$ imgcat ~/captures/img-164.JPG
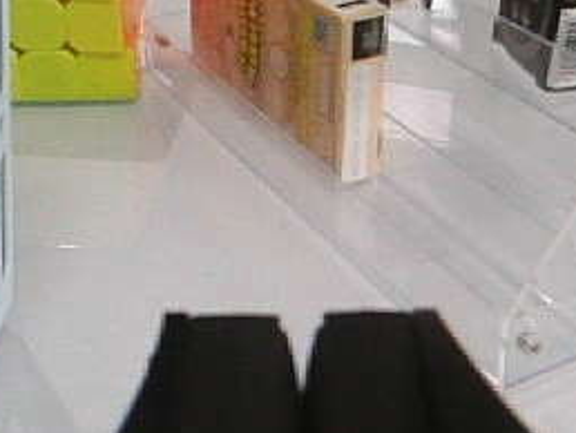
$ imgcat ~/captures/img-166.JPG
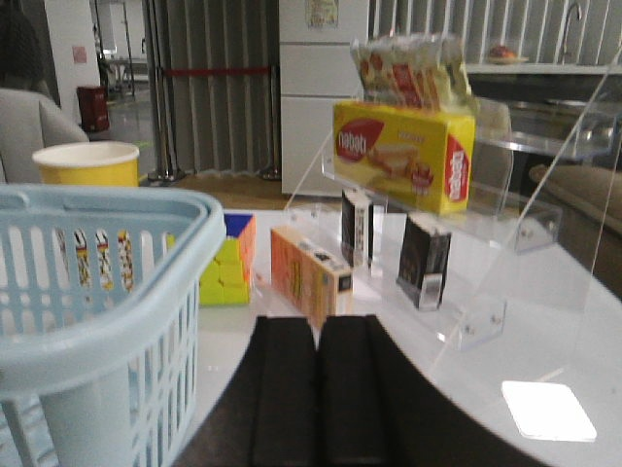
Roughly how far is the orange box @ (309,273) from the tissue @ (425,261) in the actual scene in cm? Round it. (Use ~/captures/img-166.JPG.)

Taking depth into account, the orange box @ (309,273) and the tissue @ (425,261) are 15cm apart.

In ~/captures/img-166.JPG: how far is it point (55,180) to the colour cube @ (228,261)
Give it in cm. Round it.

distance from point (55,180) to the colour cube @ (228,261) is roughly 21cm

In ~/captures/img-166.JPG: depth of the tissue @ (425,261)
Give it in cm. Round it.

The range from the camera to the tissue @ (425,261) is 43cm.

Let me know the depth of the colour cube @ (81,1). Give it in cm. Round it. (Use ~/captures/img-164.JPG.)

The colour cube @ (81,1) is at a depth of 54cm.

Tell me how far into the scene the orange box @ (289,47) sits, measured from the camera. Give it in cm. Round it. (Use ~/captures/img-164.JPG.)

The photo places the orange box @ (289,47) at a depth of 51cm.

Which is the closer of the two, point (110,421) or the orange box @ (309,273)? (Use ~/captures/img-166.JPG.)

Of point (110,421) and the orange box @ (309,273), the shallower in depth is point (110,421).

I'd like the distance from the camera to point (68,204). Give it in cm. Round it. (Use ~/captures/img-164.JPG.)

The estimated depth of point (68,204) from the camera is 49cm.

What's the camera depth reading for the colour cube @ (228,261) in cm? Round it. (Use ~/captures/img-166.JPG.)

Seen from the camera, the colour cube @ (228,261) lies at a depth of 58cm.

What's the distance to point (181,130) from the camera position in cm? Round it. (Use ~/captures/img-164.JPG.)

Point (181,130) is at a depth of 55cm.

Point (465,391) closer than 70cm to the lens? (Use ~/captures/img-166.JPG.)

Yep.

